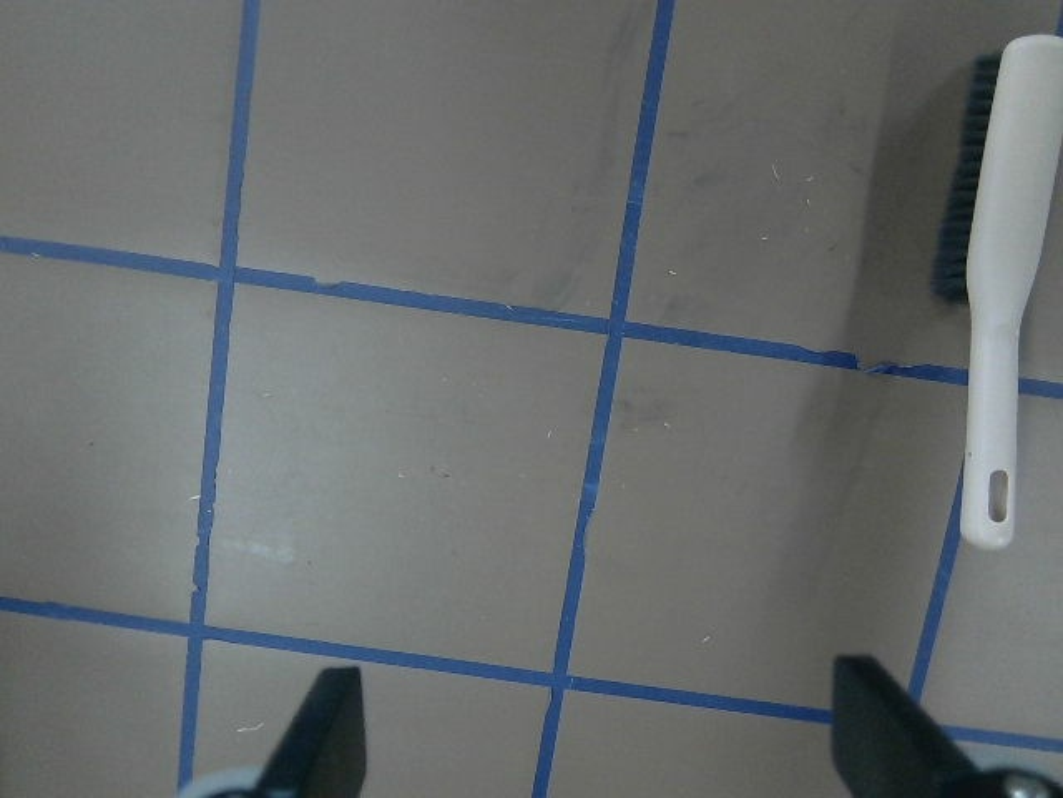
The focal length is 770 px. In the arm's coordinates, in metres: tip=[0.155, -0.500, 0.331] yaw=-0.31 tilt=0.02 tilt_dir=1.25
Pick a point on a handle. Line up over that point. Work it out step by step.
Handle: at (987, 511)
Spot straight below the gripper: (558, 448)
Error right in the picture: about 0.225 m
Error up in the picture: about -0.029 m
Picture right, in the arm's axes = (cos(yaw), sin(yaw)) = (cos(-0.31), sin(-0.31)) = (0.952, -0.305)
Picture up, in the arm's axes = (-sin(yaw), cos(yaw)) = (0.305, 0.952)
Move = error right * picture right + error up * picture up = 0.225 * (0.952, -0.305) + (-0.029) * (0.305, 0.952) = (0.205, -0.096) m
Target = tip + move = (0.155, -0.500) + (0.205, -0.096) = (0.360, -0.596) m
Length of the move = sqrt(0.205^2 + (-0.096)^2) = 0.226 m
Lined up before moving (within 0.02 m)? 0.226 >= 0.02, so no
